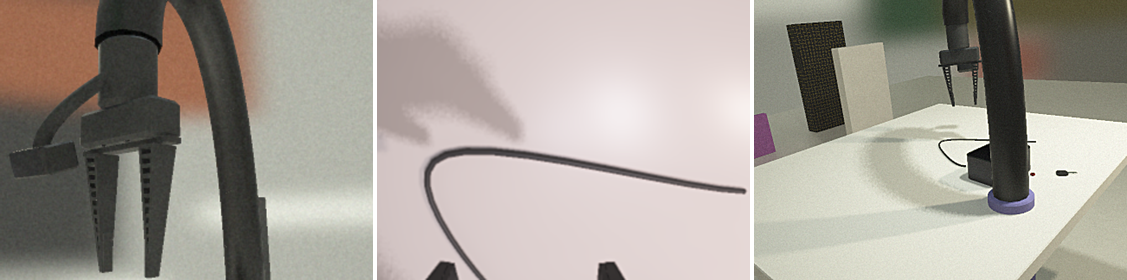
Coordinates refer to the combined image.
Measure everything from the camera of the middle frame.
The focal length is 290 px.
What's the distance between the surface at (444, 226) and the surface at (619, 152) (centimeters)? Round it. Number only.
15
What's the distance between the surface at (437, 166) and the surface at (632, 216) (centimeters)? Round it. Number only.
16
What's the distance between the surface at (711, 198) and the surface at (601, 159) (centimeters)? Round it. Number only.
11
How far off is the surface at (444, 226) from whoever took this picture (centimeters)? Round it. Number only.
21
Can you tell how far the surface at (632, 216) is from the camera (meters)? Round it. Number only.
0.23
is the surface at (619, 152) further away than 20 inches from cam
nope
